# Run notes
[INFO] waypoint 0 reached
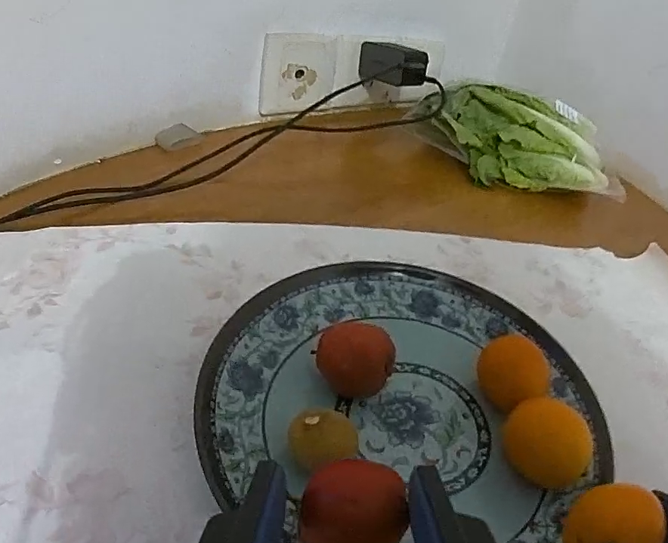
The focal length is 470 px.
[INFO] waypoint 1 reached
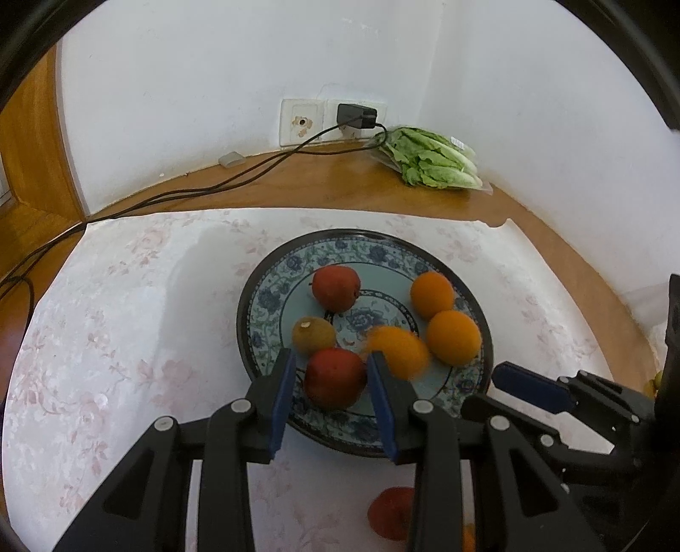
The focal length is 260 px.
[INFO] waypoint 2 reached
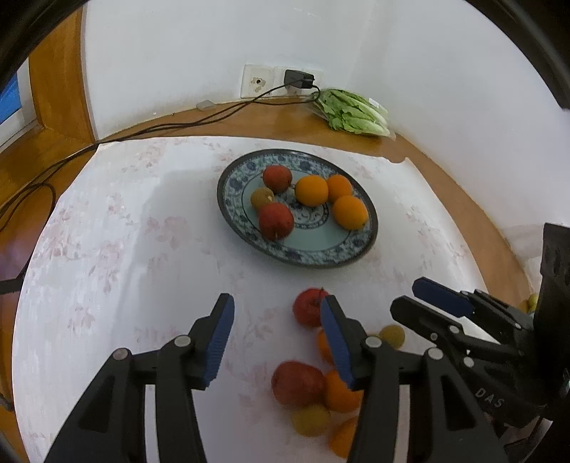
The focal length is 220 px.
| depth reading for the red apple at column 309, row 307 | 146 millimetres. |
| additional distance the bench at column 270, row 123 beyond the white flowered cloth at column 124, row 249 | 212 millimetres. |
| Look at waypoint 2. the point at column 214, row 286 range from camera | 167 millimetres. |
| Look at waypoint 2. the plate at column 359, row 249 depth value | 201 millimetres. |
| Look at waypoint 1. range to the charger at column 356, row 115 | 381 millimetres. |
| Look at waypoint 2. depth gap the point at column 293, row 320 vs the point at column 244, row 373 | 31 millimetres. |
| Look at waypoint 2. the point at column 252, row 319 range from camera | 158 millimetres. |
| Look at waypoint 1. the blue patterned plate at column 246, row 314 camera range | 151 millimetres. |
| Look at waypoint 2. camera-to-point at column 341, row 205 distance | 211 millimetres. |
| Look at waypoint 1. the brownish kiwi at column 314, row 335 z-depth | 142 millimetres. |
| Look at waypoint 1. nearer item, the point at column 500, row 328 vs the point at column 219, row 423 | The point at column 219, row 423. |
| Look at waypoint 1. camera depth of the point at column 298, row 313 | 173 millimetres. |
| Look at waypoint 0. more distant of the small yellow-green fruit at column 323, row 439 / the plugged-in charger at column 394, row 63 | The plugged-in charger. |
